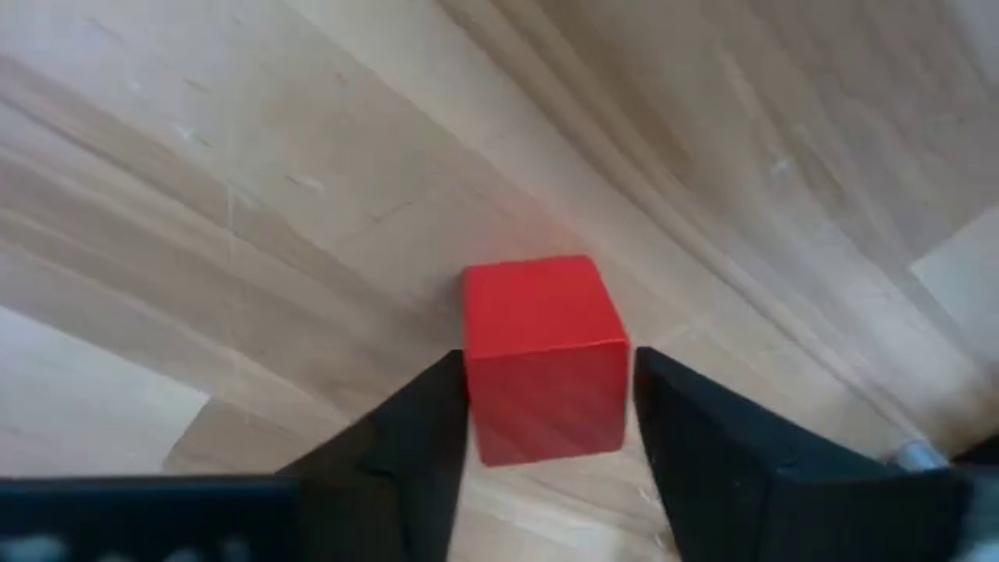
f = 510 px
Seen from the wrist camera, the solid red cube sits off the gripper axis vertically, at 1.4 cm up.
Measured from the camera, the solid red cube is 9.2 cm away.
Laterally, the solid red cube lies away from the gripper tips by 0.4 cm left.
